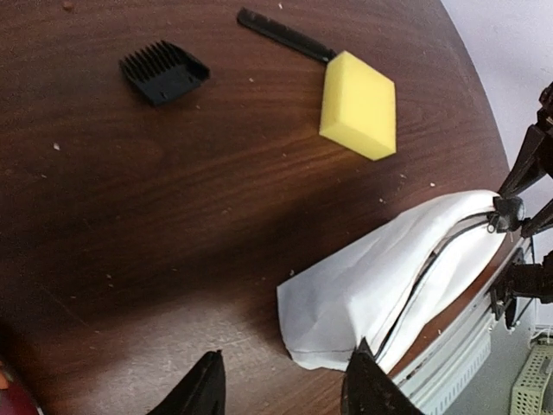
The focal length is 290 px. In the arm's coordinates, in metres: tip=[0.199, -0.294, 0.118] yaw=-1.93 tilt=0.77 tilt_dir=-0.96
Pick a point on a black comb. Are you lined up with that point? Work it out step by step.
Black comb: pixel (164, 73)
Spot straight below the gripper: (210, 318)
Offset right in the image: about -0.050 m
Offset up in the image: about 0.170 m
Image right, in the arm's axes = (cos(yaw), sin(yaw)) = (cos(-1.93), sin(-1.93)) = (-0.352, -0.936)
Image up, in the arm's axes = (-sin(yaw), cos(yaw)) = (0.936, -0.352)
Move = offset right * image right + offset up * image up = -0.050 * (-0.352, -0.936) + 0.170 * (0.936, -0.352) = (0.177, -0.013) m
New position = tip + move = (0.199, -0.294) + (0.177, -0.013) = (0.376, -0.307) m
Distance to move = sqrt(0.177^2 + (-0.013)^2) = 0.177 m
Lined up (within 0.02 m)? 0.177 >= 0.02, so no
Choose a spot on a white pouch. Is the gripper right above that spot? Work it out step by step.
White pouch: pixel (377, 290)
Spot straight below the gripper: (210, 318)
Offset right in the image: about 0.064 m
Offset up in the image: about 0.024 m
Image right, in the arm's axes = (cos(yaw), sin(yaw)) = (cos(-1.93), sin(-1.93)) = (-0.352, -0.936)
Image up, in the arm's axes = (-sin(yaw), cos(yaw)) = (0.936, -0.352)
Move = offset right * image right + offset up * image up = 0.064 * (-0.352, -0.936) + 0.024 * (0.936, -0.352) = (0.000, -0.068) m
New position = tip + move = (0.199, -0.294) + (0.000, -0.068) = (0.199, -0.362) m
Distance to move = sqrt(0.000^2 + (-0.068)^2) = 0.068 m
Lined up (within 0.02 m)? 0.068 >= 0.02, so no
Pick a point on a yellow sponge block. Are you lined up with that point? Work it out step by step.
Yellow sponge block: pixel (358, 117)
Spot straight below the gripper: (210, 318)
Offset right in the image: about 0.109 m
Offset up in the image: about 0.163 m
Image right, in the arm's axes = (cos(yaw), sin(yaw)) = (cos(-1.93), sin(-1.93)) = (-0.352, -0.936)
Image up, in the arm's axes = (-sin(yaw), cos(yaw)) = (0.936, -0.352)
Move = offset right * image right + offset up * image up = 0.109 * (-0.352, -0.936) + 0.163 * (0.936, -0.352) = (0.114, -0.159) m
New position = tip + move = (0.199, -0.294) + (0.114, -0.159) = (0.313, -0.453) m
Distance to move = sqrt(0.114^2 + (-0.159)^2) = 0.196 m
Lined up (within 0.02 m)? 0.196 >= 0.02, so no
